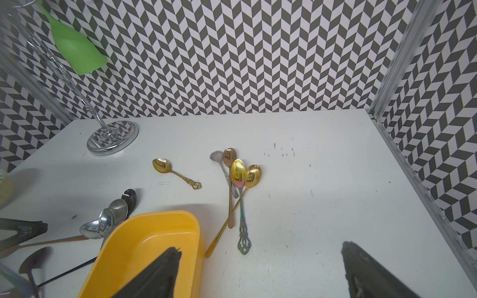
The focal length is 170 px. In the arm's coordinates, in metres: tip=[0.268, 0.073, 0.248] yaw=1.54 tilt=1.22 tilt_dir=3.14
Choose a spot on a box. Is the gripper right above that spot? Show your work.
Box: pixel (144, 244)
Going straight down, the gripper lands: below the image
Gap right in the image ≈ -0.234 m
Gap up in the image ≈ 0.078 m
Image right, in the arm's axes = (cos(yaw), sin(yaw)) = (cos(1.54), sin(1.54)) = (0.031, 1.000)
Image up, in the arm's axes = (-sin(yaw), cos(yaw)) = (-1.000, 0.031)
Move = gap right × image right + gap up × image up = -0.234 × (0.031, 1.000) + 0.078 × (-1.000, 0.031) = (-0.085, -0.232) m
New position = tip + move = (0.268, 0.073) + (-0.085, -0.232) = (0.183, -0.159) m
Distance to move = √((-0.085)² + (-0.232)²) = 0.247 m
Lined up (within 0.02 m)? 0.247 ≥ 0.02, so no
